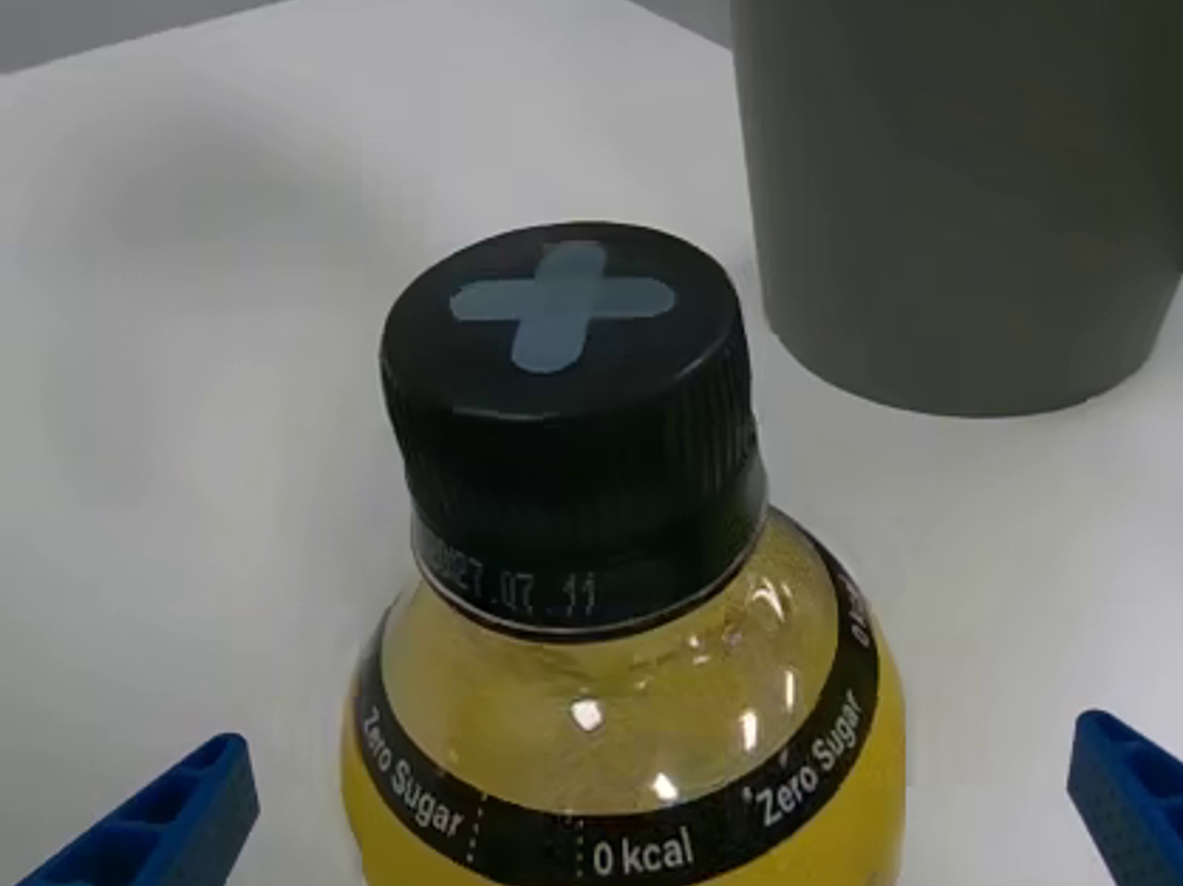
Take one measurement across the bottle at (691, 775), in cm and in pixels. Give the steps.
True size ≈ 5.7 cm
Opposite edges: (343, 775), (904, 775)
Size in the image = 904 − 343 = 561 px
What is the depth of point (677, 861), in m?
0.098
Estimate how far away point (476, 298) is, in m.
0.089
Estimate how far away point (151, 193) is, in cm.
56.6
